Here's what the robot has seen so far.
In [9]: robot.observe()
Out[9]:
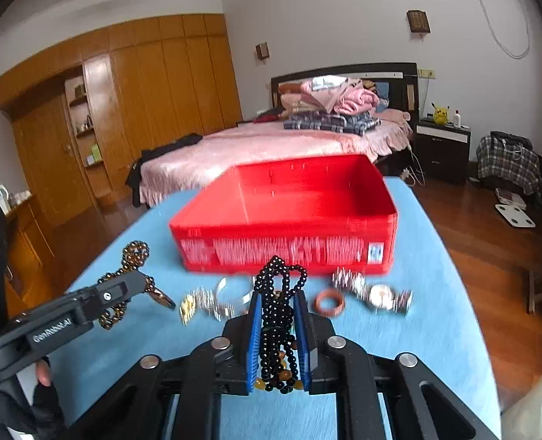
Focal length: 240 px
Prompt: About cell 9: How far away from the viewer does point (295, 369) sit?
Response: 3.7 inches

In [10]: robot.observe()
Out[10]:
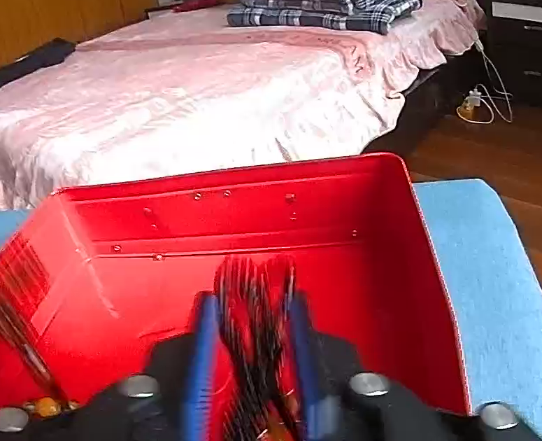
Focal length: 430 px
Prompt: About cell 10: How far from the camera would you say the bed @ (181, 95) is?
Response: 32.3 inches

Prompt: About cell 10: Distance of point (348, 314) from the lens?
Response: 9.7 inches

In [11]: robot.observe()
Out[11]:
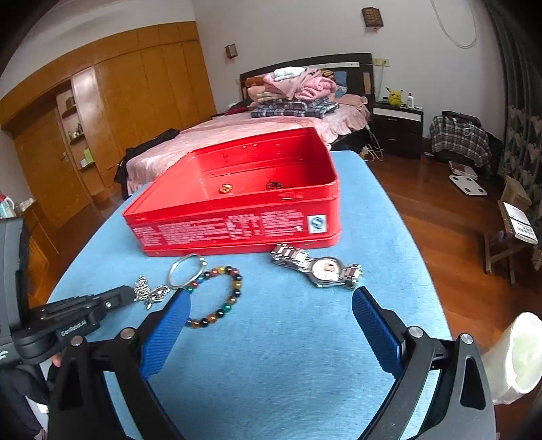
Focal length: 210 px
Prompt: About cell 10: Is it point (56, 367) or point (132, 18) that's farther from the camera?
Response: Point (132, 18)

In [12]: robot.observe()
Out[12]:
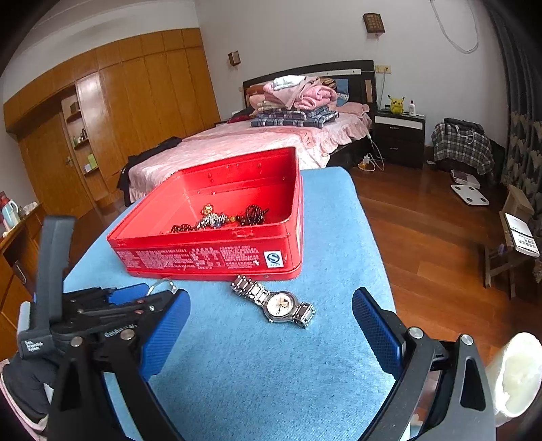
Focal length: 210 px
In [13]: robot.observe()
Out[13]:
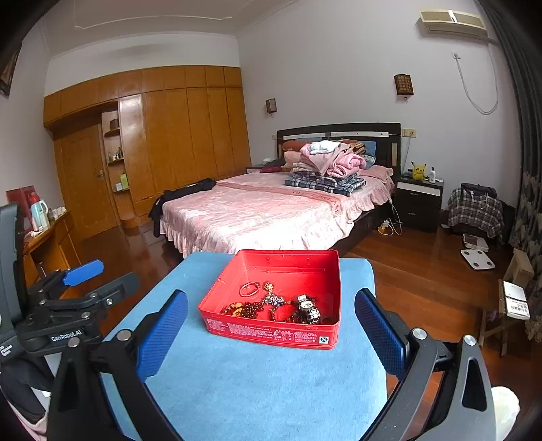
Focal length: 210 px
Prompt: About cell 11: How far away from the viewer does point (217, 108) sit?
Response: 127.8 inches

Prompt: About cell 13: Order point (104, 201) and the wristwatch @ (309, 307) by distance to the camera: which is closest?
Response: The wristwatch @ (309, 307)

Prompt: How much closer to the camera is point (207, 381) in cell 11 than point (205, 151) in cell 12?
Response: 36.2 inches

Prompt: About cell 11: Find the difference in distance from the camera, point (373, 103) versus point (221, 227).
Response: 56.4 inches

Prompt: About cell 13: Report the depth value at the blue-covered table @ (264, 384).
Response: 10.1 inches

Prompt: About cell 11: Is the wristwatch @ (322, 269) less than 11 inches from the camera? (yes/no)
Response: Yes

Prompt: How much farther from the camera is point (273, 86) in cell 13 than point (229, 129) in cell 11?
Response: 64.9 inches

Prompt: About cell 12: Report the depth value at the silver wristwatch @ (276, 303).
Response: 6.9 inches

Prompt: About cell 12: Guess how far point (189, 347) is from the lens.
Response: 6.1 inches

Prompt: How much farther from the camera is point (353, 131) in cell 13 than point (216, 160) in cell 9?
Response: 46.0 inches

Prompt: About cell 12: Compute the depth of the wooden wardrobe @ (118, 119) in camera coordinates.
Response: 82.3 inches

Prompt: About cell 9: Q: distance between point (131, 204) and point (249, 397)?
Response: 116.7 inches

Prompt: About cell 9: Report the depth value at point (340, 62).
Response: 83.0 inches

